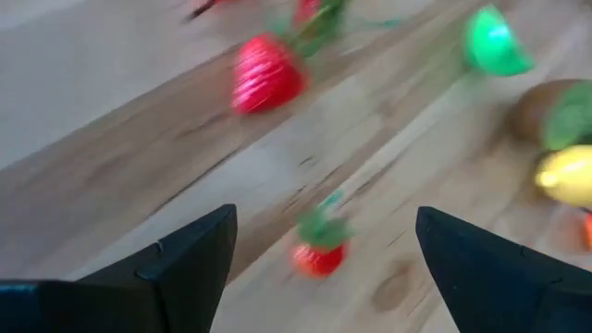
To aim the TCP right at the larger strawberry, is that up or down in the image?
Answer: up
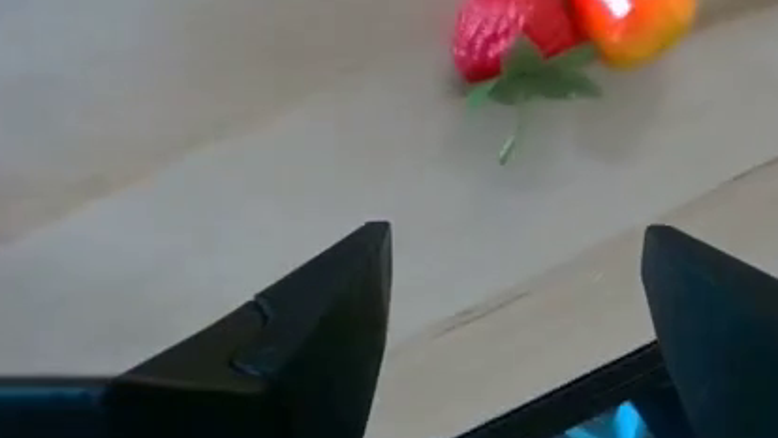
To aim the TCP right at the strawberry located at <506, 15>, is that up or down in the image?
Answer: up
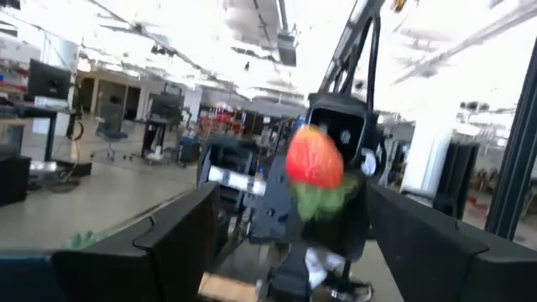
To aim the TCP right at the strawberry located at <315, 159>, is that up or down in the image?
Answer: up
